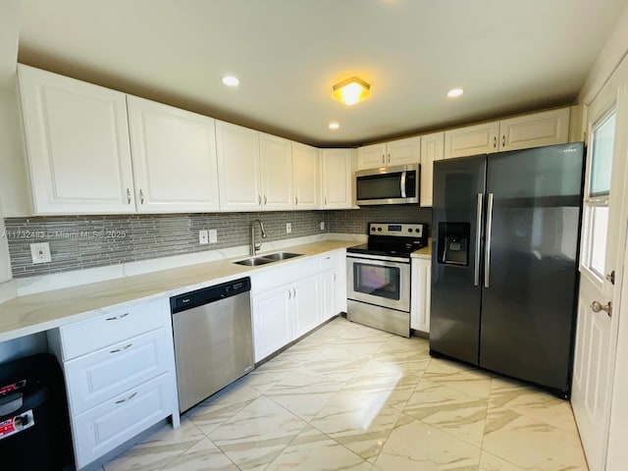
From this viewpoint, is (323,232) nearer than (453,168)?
No

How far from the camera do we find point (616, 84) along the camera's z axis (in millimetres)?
1278

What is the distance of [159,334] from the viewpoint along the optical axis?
159 cm

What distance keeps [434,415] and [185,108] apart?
2.97 m

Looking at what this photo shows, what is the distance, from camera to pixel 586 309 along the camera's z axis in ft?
5.26

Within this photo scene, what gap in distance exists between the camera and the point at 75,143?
4.96 ft

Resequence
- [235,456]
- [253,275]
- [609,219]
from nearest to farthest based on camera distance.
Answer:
[609,219] < [235,456] < [253,275]

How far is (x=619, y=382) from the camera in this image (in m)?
1.10

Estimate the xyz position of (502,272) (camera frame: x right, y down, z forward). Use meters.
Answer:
(1.42, 0.28, 1.99)

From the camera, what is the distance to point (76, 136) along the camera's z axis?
4.96 feet

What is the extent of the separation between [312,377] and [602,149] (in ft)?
8.05

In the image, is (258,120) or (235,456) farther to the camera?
(258,120)

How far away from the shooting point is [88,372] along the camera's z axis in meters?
1.34

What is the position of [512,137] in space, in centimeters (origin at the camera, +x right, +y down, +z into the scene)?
(175, -86, 234)

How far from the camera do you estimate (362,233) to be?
3719 mm

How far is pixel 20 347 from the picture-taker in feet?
4.99

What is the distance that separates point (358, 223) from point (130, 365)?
2936 mm

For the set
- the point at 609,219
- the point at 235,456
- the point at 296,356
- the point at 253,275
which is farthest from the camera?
the point at 296,356

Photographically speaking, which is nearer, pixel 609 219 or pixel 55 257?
pixel 609 219

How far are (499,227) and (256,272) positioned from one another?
6.20ft

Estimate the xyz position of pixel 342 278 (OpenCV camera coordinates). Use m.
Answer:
(0.35, 0.52, 3.23)

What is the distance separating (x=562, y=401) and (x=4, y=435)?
3.17 meters

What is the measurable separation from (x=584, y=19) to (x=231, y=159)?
2.28 m
